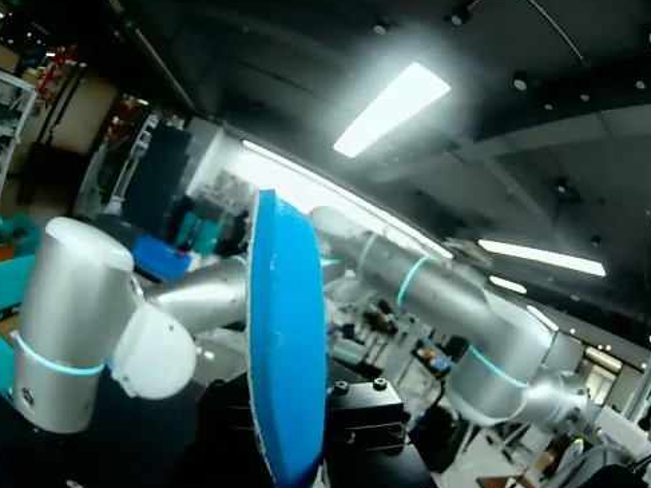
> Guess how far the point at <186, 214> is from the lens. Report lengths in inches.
74.8 in
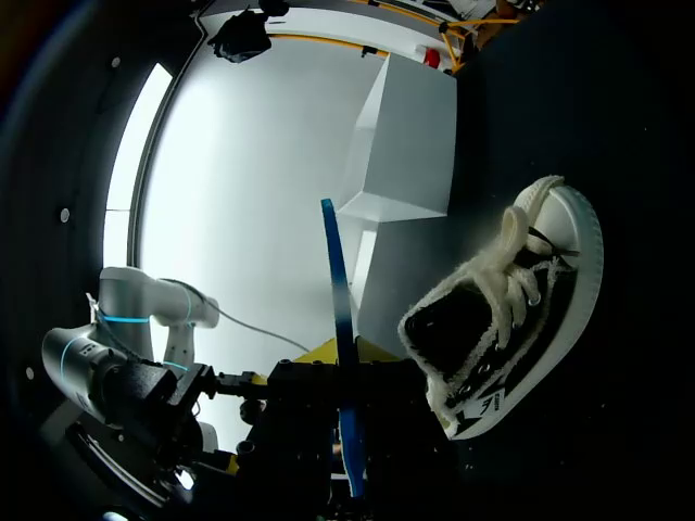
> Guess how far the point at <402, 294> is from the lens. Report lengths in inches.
17.8 in
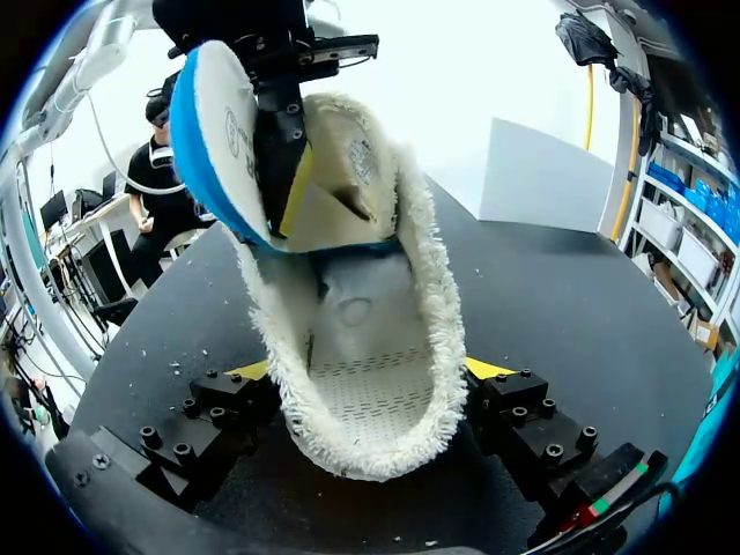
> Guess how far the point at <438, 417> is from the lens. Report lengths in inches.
2.6 in
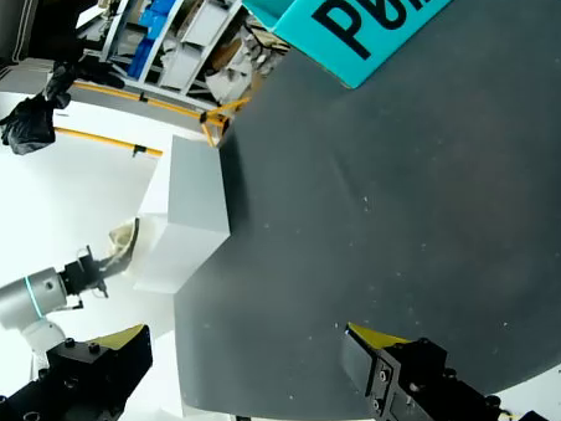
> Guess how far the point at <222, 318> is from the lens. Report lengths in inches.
19.9 in
